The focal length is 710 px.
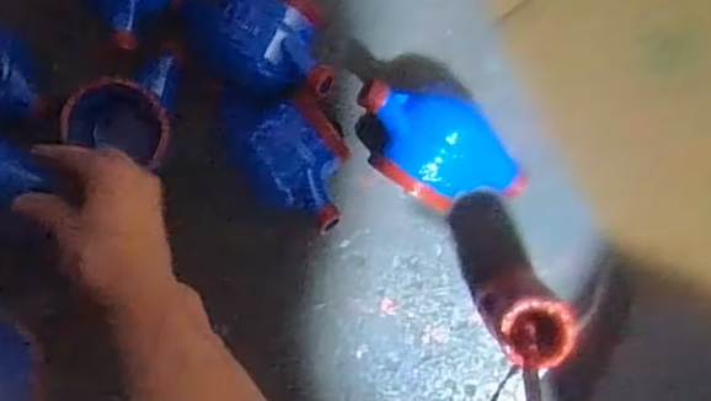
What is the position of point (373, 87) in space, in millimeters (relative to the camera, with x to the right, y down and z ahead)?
(14, -87, 549)

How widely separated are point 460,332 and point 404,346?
0.169 ft

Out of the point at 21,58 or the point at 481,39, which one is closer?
the point at 21,58

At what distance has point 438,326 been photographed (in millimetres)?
631

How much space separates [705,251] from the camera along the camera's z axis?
49.5 cm

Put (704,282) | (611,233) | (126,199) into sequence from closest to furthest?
1. (126,199)
2. (704,282)
3. (611,233)

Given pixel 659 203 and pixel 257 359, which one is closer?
pixel 659 203

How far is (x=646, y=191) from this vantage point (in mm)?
553

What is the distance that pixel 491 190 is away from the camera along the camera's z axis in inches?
23.81

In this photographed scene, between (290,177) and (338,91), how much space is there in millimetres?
97

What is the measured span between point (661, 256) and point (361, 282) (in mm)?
247

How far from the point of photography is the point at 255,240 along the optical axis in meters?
0.635

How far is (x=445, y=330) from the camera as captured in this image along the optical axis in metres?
0.630

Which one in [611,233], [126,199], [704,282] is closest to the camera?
[126,199]

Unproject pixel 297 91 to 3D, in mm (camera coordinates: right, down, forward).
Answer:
(-45, -83, 547)

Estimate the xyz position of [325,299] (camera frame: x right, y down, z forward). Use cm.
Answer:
(-2.7, 8.8, 63.3)

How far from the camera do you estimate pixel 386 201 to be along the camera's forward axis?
2.042 ft

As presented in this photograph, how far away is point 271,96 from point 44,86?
176 millimetres

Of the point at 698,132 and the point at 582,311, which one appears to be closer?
the point at 698,132

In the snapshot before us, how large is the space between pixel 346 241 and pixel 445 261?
9.0 centimetres

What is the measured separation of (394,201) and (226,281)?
0.165m

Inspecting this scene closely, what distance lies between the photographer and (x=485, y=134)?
1.908 feet

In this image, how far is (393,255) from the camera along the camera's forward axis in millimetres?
630
